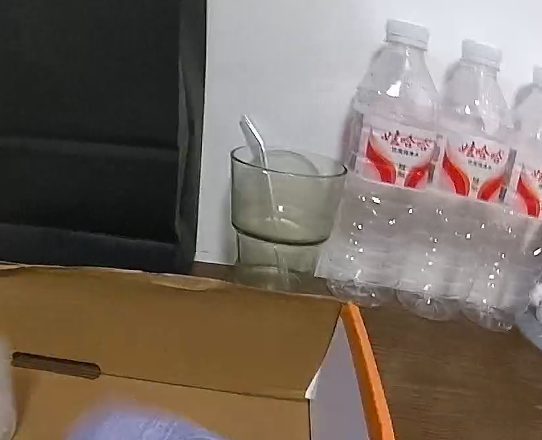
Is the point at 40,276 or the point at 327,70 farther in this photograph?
the point at 327,70

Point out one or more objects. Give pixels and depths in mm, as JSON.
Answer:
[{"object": "counter", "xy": [533, 403], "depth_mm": 313}]

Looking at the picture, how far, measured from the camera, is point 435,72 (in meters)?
0.379

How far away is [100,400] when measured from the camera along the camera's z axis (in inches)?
9.77

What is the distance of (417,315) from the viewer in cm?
40.0

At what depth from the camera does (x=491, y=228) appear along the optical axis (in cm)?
37.1

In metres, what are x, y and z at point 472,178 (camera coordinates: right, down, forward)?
(0.153, -0.037, 0.351)

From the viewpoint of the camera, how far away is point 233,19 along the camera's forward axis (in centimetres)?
36.9

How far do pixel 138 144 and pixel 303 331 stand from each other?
0.467ft

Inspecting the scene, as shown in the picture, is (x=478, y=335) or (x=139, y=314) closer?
(x=139, y=314)

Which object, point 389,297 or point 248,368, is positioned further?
point 389,297

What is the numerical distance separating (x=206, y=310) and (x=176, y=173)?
8.5 centimetres

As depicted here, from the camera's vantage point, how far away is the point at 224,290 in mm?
247

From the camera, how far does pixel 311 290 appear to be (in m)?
0.378

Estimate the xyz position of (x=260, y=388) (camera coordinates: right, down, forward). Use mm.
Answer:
(-5, 96, 271)

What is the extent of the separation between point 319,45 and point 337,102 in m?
0.049

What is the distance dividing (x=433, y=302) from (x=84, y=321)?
29.4 centimetres

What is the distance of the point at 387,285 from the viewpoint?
1.315ft
